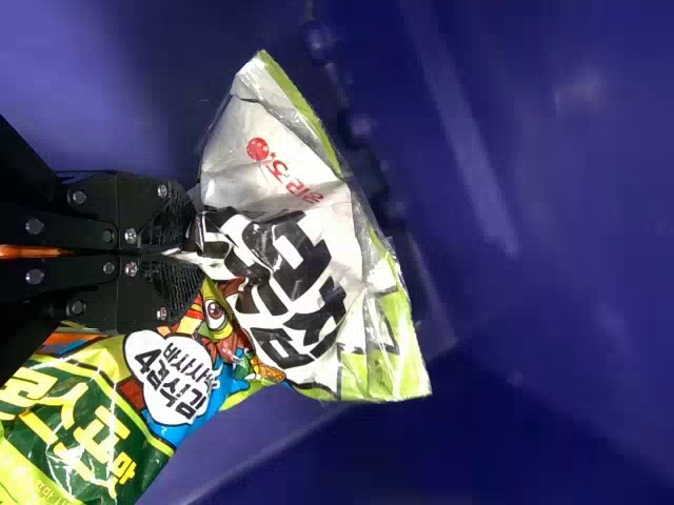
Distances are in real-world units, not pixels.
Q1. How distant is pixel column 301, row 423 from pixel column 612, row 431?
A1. 15.5 cm

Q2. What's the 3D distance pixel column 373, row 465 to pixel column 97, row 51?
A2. Somewhere around 25.0 cm.

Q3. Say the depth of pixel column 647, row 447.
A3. Looks like 15.8 cm.

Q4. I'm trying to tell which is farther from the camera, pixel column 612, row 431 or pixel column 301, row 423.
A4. Looks like pixel column 301, row 423.

